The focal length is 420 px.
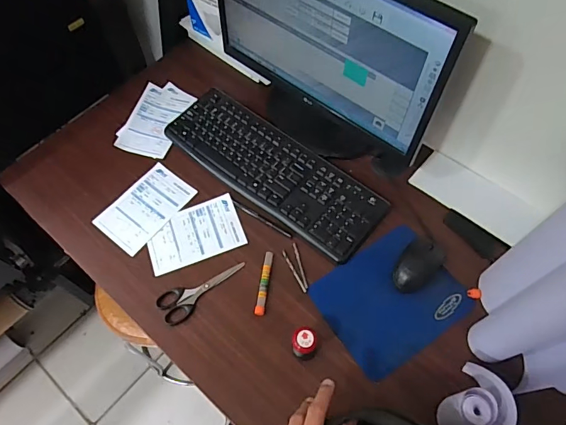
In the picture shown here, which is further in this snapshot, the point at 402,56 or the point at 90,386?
the point at 90,386

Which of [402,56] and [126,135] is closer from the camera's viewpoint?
[402,56]

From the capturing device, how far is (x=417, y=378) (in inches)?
24.53

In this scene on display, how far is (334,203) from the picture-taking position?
0.748 metres

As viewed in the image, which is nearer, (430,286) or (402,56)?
(402,56)

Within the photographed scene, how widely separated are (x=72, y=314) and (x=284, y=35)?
3.915 feet

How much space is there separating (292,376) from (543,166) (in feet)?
1.725

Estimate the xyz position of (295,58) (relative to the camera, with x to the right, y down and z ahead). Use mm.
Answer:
(22, -263, 727)

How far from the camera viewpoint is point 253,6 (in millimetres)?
716

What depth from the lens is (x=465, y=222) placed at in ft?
2.446

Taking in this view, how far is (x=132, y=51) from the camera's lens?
47.81 inches

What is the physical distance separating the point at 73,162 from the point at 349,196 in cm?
52.3

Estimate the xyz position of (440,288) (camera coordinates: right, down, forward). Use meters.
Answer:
(0.255, 0.124, 0.687)

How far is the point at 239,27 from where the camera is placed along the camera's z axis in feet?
2.543

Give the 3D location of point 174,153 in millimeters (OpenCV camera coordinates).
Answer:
(-211, -116, 827)

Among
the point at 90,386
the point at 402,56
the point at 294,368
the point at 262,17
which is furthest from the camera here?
the point at 90,386

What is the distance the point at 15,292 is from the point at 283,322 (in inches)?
33.18

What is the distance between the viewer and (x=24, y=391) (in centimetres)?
135.4

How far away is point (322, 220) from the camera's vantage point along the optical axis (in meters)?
0.735

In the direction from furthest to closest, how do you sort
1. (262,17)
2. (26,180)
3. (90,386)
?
(90,386), (26,180), (262,17)

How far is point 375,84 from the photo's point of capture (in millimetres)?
644

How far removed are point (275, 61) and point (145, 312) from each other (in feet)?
1.594

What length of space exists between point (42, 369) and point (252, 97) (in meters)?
1.152
